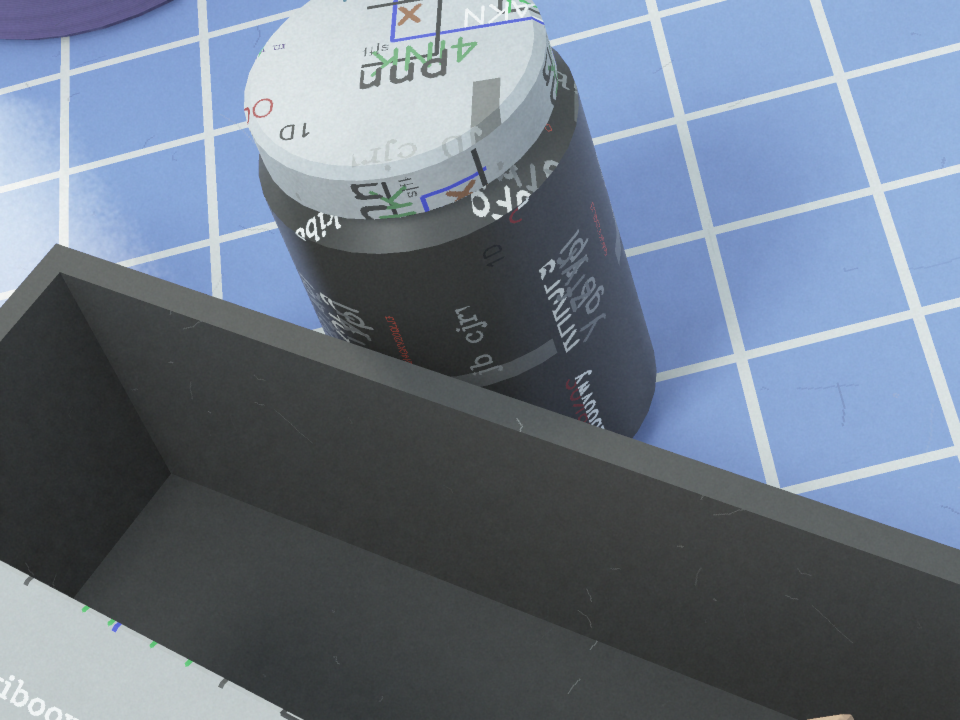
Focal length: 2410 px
### The spot at column 711, row 295 and the spot at column 305, row 264: distance in cm?
approx 11.9cm

### Quick one: depth of the jar at column 451, row 200 in cm?
It's roughly 47.0cm from the lens.

### How far from the camera would you say the spot at column 823, row 542 is in cm?
Its depth is about 42.7cm.

### The spot at column 711, row 295 is how far from the camera in cm?
Close to 57.1cm.

### From where this photo was taken, how far away is the spot at column 539, row 448 in cm?
Its depth is about 45.9cm.

### From where this photo was taken, how far away is the spot at column 82, row 339 in cm?
It's about 53.2cm away.

### How long would a straight line from the spot at column 82, row 339 to the jar at column 451, row 200 be in cm?
Roughly 10.7cm in a straight line.

